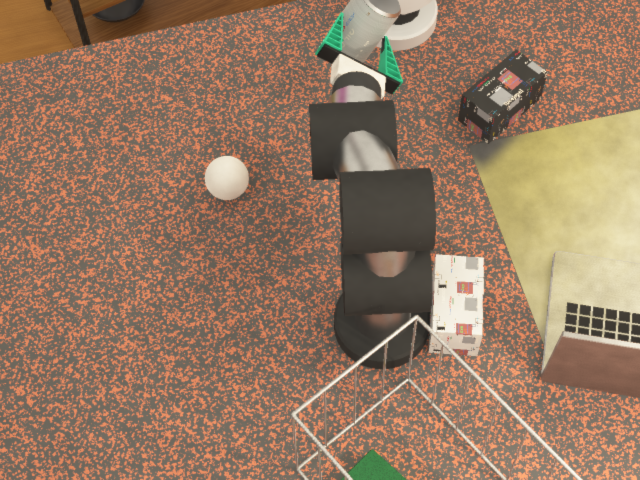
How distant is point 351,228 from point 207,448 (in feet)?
1.313

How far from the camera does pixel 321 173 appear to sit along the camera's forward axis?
5.099 feet

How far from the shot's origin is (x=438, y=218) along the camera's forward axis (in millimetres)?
1777

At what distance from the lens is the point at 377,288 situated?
4.906 ft

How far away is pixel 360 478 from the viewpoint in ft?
5.024

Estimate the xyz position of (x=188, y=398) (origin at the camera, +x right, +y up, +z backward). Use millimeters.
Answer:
(-187, -226, -1631)

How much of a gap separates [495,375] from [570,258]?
0.223 meters

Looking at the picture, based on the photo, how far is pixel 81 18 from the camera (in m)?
2.480

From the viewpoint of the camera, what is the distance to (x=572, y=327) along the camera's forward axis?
1663mm

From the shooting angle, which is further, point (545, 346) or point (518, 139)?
point (518, 139)

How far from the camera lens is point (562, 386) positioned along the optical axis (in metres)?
1.633

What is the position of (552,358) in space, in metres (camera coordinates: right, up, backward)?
(0.311, -0.159, -1.533)

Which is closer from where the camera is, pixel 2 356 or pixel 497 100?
pixel 2 356

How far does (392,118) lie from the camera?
1.535 m

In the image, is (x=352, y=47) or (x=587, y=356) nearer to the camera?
(x=587, y=356)

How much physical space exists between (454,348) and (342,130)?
361 millimetres

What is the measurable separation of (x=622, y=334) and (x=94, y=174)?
85.0 centimetres
